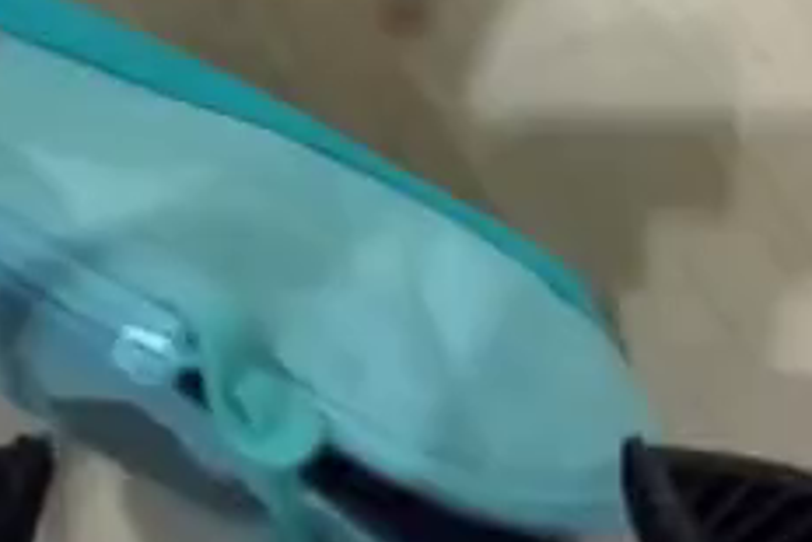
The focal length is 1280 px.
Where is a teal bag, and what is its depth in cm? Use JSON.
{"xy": [159, 257], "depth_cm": 23.2}
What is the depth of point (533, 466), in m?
0.237
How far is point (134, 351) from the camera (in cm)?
21.8
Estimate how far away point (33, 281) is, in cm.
22.3
